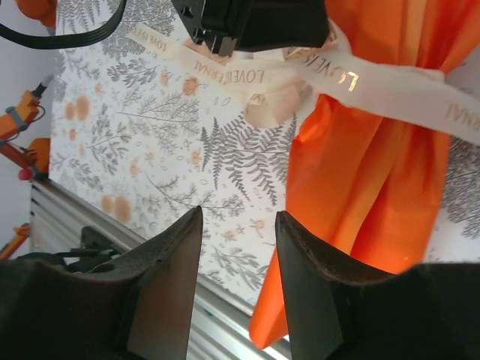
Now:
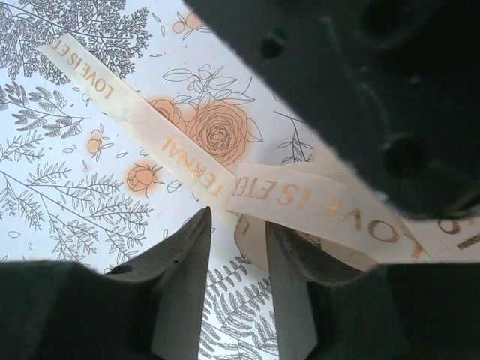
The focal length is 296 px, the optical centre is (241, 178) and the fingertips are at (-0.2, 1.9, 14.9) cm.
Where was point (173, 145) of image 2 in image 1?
[200, 64]
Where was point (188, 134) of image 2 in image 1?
[205, 55]
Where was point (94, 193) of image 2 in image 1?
[170, 104]
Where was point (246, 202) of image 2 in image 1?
[235, 85]
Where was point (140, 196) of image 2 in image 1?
[192, 96]
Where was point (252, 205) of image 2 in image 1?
[238, 86]
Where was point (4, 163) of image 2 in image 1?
[126, 108]
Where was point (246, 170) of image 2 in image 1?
[233, 66]
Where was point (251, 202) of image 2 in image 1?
[237, 84]
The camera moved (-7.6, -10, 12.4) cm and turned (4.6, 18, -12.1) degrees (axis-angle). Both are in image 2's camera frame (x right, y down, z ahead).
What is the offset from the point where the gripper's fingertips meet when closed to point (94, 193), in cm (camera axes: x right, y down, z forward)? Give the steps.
Match in image 1: (170, 104)
Lens distortion: small
Without the rotation = (170, 104) rotated by (-4.6, -18, 12.1) degrees = (81, 96)
Disparity in y = 96 - 193 = -97 px
Pixels from centre = 96 - 178 = -82 px
Depth = (focal length * move down - pixels from centre * move ahead) / disparity = (296 * (-10) - (-82) * 12.4) / (-97) = (-2960 - (-1016.8)) / (-97) = -1943.2 / (-97) = 20.0 cm
Right of the camera = (x - centre x) * depth / focal length = (94 - 241) * 20.0 / 296 = -9.9 cm
Down from the camera = (y - centre y) * depth / focal length = (193 - 178) * 20.0 / 296 = 1.0 cm
From the fingertips = (right, down, depth) - fingertips = (-9.9, 1.0, 20.0) - (-0.2, 1.9, 14.9) = (-9.7, -0.9, 5.1) cm
If I closed now, would that point be between the fingertips? no
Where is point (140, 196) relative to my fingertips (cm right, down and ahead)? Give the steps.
Match in image 1: (192, 96)
Lens distortion: small
Without the rotation = (192, 96) rotated by (-4.6, -18, 12.1) degrees = (109, 95)
Disparity in y = 95 - 196 = -101 px
Pixels from centre = 95 - 178 = -83 px
Depth = (focal length * move down - pixels from centre * move ahead) / disparity = (296 * (-10) - (-83) * 12.4) / (-101) = (-2960 - (-1029.2)) / (-101) = -1930.8 / (-101) = 19.1 cm
Right of the camera = (x - centre x) * depth / focal length = (140 - 241) * 19.1 / 296 = -6.5 cm
Down from the camera = (y - centre y) * depth / focal length = (196 - 178) * 19.1 / 296 = 1.2 cm
From the fingertips = (right, down, depth) - fingertips = (-6.5, 1.2, 19.1) - (-0.2, 1.9, 14.9) = (-6.3, -0.7, 4.2) cm
If I closed now, would that point be between the fingertips? no
